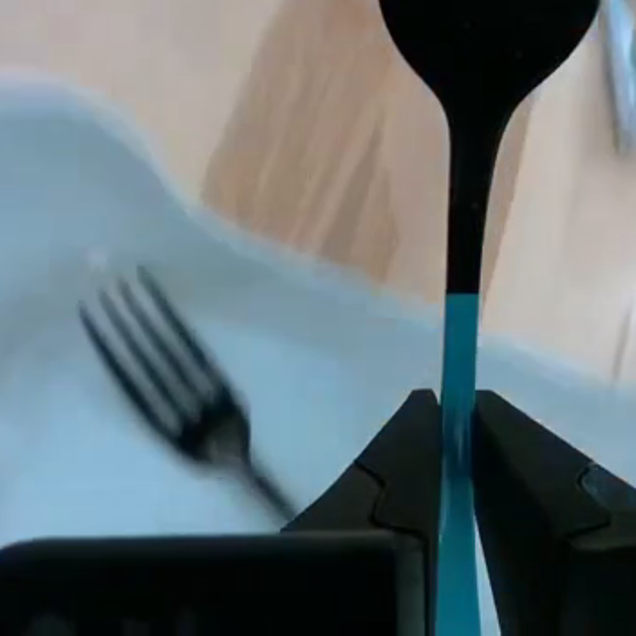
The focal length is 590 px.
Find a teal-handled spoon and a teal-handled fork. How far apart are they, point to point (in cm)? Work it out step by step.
Teal-handled spoon: at (481, 58), depth ~ 8.4 cm
Teal-handled fork: at (172, 400), depth ~ 16.2 cm
Offset across the image ~ 9.6 cm
Depth offset = 16.2 - 8.4 = 7.8 cm
Distance = sqrt(offset across the image**2 + depth offset**2) = sqrt(9.6**2 + 7.8**2) = 12.4 cm
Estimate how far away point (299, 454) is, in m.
0.175
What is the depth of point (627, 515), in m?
0.062
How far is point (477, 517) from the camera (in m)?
0.092
